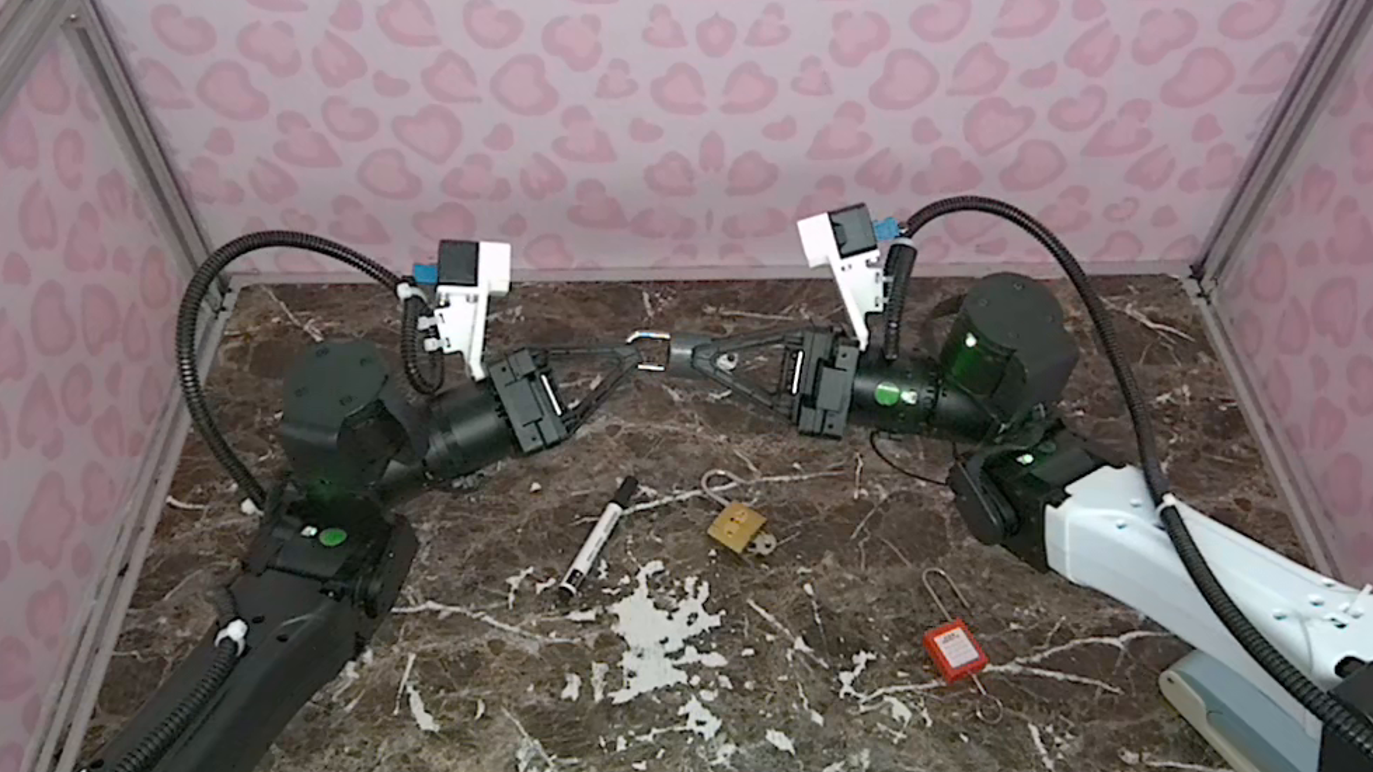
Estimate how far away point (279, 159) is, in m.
1.15
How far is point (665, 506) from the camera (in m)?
1.03
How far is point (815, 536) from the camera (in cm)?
100.8
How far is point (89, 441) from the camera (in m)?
1.03
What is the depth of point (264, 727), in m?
0.52
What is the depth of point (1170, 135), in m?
1.13
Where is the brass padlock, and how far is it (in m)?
(738, 525), 1.001 m
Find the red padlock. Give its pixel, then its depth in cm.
(954, 649), 92.0 cm
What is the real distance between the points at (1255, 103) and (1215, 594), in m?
0.79
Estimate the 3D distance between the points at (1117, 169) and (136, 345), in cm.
108.2
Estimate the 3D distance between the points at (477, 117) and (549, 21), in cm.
13.8
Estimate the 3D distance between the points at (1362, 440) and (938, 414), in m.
0.63
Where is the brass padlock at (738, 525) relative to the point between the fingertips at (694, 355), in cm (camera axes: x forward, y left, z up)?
30.1, -5.2, -15.9
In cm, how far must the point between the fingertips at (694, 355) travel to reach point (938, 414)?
16.2
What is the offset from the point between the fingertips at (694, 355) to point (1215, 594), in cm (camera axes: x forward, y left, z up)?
-20.1, -24.0, -11.5
